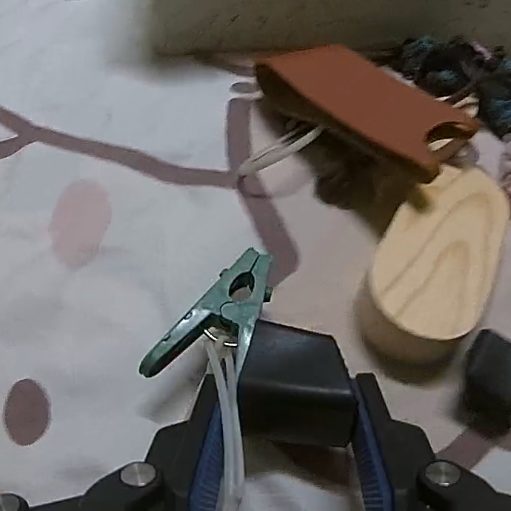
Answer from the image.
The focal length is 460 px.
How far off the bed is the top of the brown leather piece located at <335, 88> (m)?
Approx. 0.040 metres

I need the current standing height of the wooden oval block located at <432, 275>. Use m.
Approx. 0.022 metres

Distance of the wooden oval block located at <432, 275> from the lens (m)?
Approx. 0.152 metres

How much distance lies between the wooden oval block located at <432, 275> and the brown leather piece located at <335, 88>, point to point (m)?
Approx. 0.094 metres

